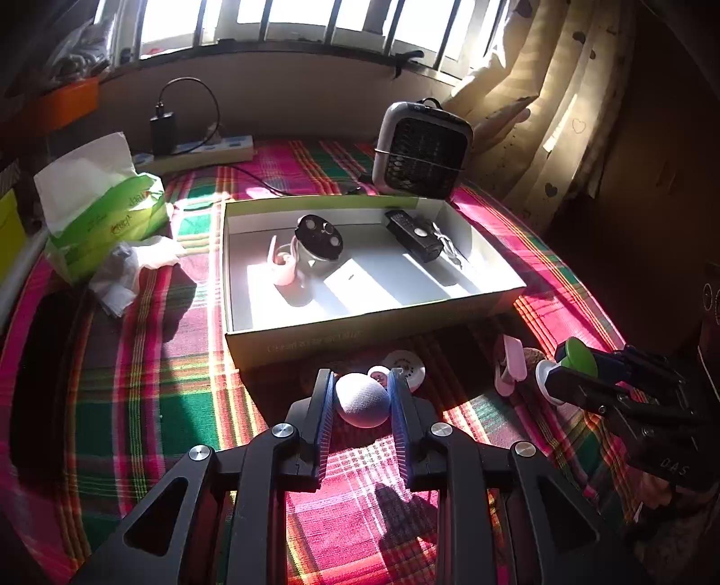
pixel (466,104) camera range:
19.2 inches.
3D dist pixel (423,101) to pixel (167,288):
14.9 inches.
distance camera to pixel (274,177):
13.3 inches.
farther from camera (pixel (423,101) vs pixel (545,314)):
Pixel (423,101).
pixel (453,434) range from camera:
3.0 inches.
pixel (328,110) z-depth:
19.5 inches.
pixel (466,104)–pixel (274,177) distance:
19.5 inches.
